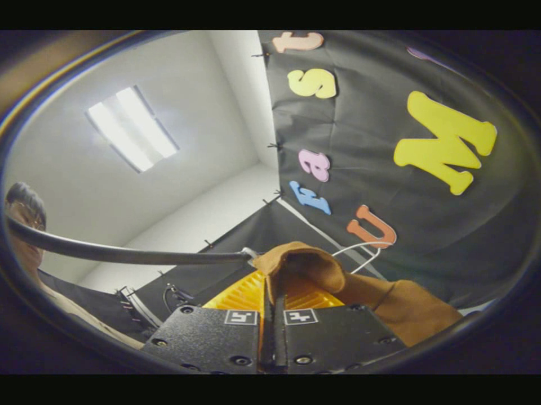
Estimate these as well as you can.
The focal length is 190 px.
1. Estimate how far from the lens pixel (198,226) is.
172cm
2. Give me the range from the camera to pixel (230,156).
185cm
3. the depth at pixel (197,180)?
179cm
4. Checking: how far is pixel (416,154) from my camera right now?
39cm
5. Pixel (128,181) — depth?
120cm
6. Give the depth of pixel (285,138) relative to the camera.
88cm
